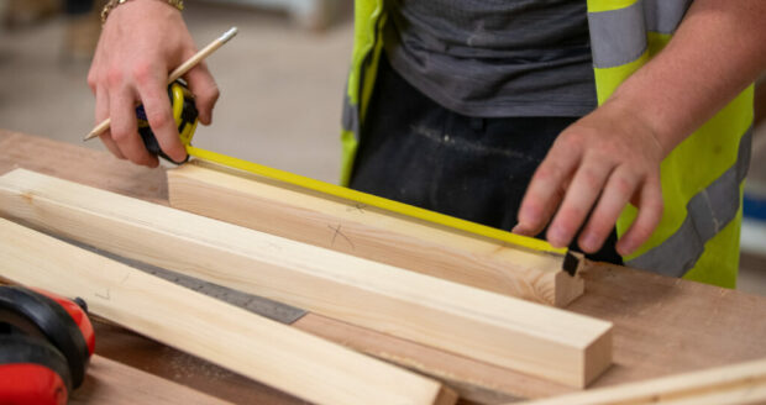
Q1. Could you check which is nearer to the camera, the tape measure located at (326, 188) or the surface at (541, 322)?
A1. surface at (541, 322)

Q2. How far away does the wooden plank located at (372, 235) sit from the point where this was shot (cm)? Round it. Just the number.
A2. 100

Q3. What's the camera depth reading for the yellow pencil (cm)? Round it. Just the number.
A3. 115

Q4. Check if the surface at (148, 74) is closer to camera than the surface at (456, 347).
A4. No

